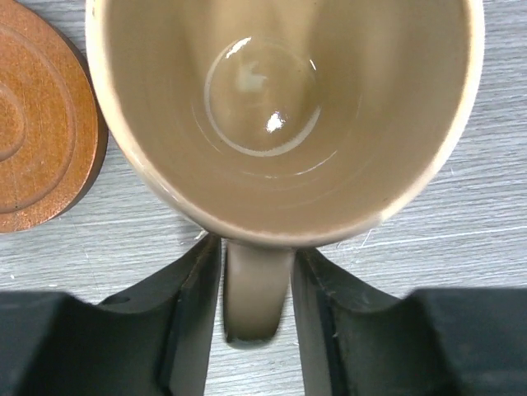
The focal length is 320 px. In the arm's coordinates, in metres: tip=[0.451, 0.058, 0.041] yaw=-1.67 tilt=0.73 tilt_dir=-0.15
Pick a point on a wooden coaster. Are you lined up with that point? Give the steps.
Wooden coaster: pixel (33, 140)
Where the gripper would land if lowered straight down: (254, 240)
Error right in the picture ≈ -0.104 m
Error up in the picture ≈ 0.046 m
Picture right, in the arm's axes = (cos(yaw), sin(yaw)) = (cos(-1.67), sin(-1.67)) = (-0.099, -0.995)
Picture up, in the arm's axes = (-sin(yaw), cos(yaw)) = (0.995, -0.099)
Move = error right * picture right + error up * picture up = -0.104 * (-0.099, -0.995) + 0.046 * (0.995, -0.099) = (0.056, 0.099) m
Target = tip + move = (0.451, 0.058) + (0.056, 0.099) = (0.507, 0.157) m
Length of the move = sqrt(0.056^2 + 0.099^2) = 0.114 m
Lined up (within 0.02 m)? 0.114 >= 0.02, so no
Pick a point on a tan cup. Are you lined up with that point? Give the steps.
Tan cup: pixel (284, 108)
Where the gripper would land if lowered straight down: (254, 240)
Error right in the picture ≈ 0.014 m
Error up in the picture ≈ 0.060 m
Picture right, in the arm's axes = (cos(yaw), sin(yaw)) = (cos(-1.67), sin(-1.67)) = (-0.099, -0.995)
Picture up, in the arm's axes = (-sin(yaw), cos(yaw)) = (0.995, -0.099)
Move = error right * picture right + error up * picture up = 0.014 * (-0.099, -0.995) + 0.060 * (0.995, -0.099) = (0.058, -0.020) m
Target = tip + move = (0.451, 0.058) + (0.058, -0.020) = (0.509, 0.038) m
Length of the move = sqrt(0.058^2 + (-0.020)^2) = 0.061 m
Lined up (within 0.02 m)? 0.061 >= 0.02, so no
